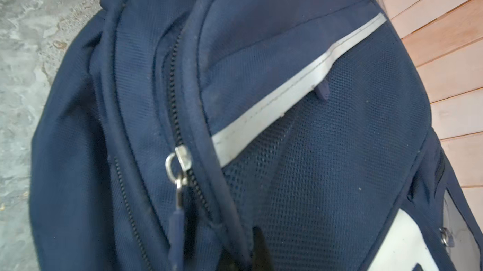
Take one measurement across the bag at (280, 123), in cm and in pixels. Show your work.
Actual size ≈ 27.7 cm
Endpoints: (39, 123), (430, 123)
Size in pixels = 430 − 39 = 391 px
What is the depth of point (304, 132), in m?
0.121
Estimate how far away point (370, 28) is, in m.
0.197
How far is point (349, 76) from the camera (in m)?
0.160
